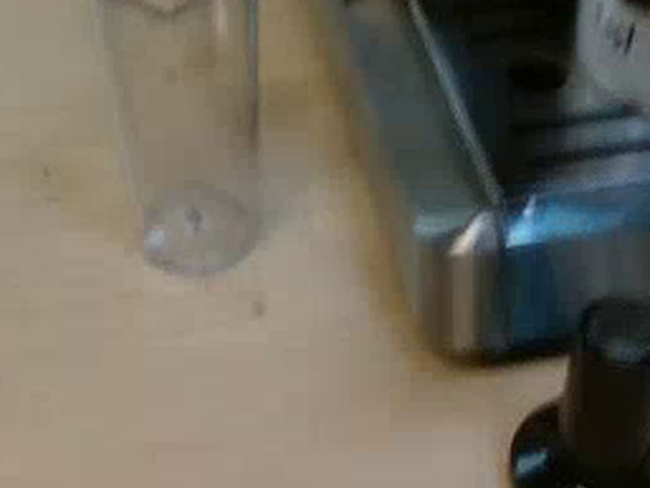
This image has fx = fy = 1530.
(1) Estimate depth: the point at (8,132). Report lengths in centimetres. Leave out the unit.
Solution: 54.3
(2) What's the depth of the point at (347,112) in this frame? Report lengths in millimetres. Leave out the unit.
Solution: 520
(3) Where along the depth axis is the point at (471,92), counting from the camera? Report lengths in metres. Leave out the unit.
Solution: 0.470
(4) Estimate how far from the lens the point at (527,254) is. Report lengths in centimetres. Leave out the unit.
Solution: 42.9
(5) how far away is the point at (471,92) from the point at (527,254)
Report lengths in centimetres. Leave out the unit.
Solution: 6.5
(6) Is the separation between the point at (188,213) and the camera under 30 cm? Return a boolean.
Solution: False
